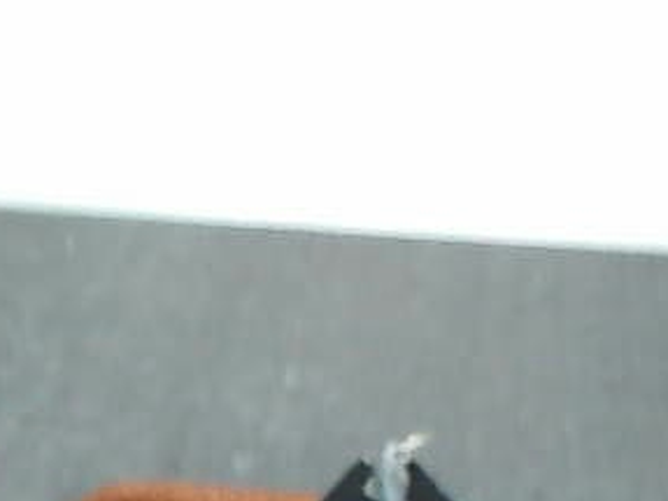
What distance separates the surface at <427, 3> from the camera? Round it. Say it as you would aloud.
Seventy-four centimetres.
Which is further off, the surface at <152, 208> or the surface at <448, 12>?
The surface at <152, 208>.
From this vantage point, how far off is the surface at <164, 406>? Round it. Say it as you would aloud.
Sixty-nine centimetres.
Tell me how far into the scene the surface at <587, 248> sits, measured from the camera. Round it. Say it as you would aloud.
Eighty-four centimetres.
